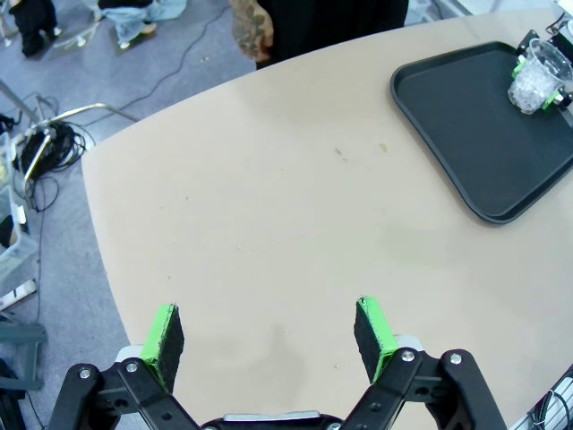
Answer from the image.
**Which is more close to camera, the point at (45, 356) or the point at (340, 366)?**
point at (340, 366)

**Which one is more in the foreground, the point at (258, 413) or the point at (334, 203)?**
point at (258, 413)

**Measure how far the point at (258, 413) and the point at (389, 235) are from each other. Give it in m. A rough figure will do. Digits only.**
0.25

**How far back from the lens is the point at (202, 284) (m)? A rough figure will do. Digits only.**
0.36

**Report the depth value at the point at (389, 235). Give it in m. A rough figure will do. Digits only.**
0.36

**Give me the range from the camera to the point at (519, 325). Give it in m. A rough figure will do. Digits only.**
0.31

